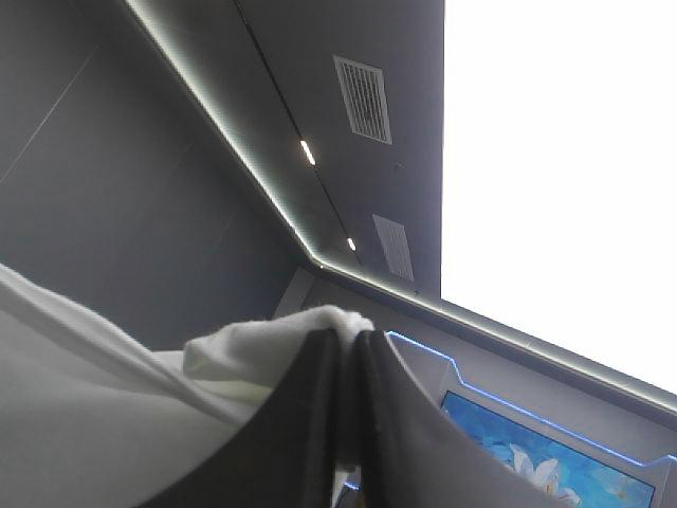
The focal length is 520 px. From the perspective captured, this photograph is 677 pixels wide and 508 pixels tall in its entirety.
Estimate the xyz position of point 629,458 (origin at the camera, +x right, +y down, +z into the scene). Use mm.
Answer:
(2434, 1910, 4382)

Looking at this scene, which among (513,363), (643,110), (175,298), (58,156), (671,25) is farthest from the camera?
(513,363)

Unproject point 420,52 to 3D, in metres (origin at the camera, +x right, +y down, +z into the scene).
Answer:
(0.285, -0.605, 1.795)

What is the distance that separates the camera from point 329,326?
11.9 centimetres

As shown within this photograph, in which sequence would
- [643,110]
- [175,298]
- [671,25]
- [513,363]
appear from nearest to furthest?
[671,25]
[643,110]
[175,298]
[513,363]

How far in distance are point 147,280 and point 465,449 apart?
156.83 inches

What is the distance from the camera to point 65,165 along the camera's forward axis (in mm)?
2902

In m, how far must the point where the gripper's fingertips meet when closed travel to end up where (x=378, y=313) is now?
5.809

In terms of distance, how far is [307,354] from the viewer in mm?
103

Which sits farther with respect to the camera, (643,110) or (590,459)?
(590,459)

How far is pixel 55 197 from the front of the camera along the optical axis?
290.1 centimetres

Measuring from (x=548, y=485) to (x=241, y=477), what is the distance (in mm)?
5233

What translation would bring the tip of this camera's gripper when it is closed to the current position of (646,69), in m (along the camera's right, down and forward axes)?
(0.840, -0.467, 1.311)

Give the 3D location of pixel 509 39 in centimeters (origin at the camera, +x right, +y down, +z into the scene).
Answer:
(51.3, -56.6, 157.1)

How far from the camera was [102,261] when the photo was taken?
3.329m

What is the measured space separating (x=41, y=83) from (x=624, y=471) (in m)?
5.011

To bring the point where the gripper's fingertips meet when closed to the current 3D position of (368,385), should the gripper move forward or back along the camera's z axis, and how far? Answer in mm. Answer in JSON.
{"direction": "back", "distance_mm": 30}

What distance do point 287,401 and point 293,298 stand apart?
6330mm

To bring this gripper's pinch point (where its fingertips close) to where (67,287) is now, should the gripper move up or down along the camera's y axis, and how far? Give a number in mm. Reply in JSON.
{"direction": "down", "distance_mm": 311}

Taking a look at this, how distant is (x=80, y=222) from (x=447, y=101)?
227.3 cm

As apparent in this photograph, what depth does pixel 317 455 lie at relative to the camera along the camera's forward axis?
2.87 inches

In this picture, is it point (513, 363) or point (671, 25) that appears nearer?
point (671, 25)

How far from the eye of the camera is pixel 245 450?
7.2 cm

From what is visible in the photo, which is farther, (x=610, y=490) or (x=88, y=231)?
(x=610, y=490)

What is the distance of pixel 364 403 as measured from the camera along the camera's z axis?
95mm

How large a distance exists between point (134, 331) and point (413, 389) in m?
4.059

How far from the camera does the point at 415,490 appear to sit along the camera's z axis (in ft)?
0.202
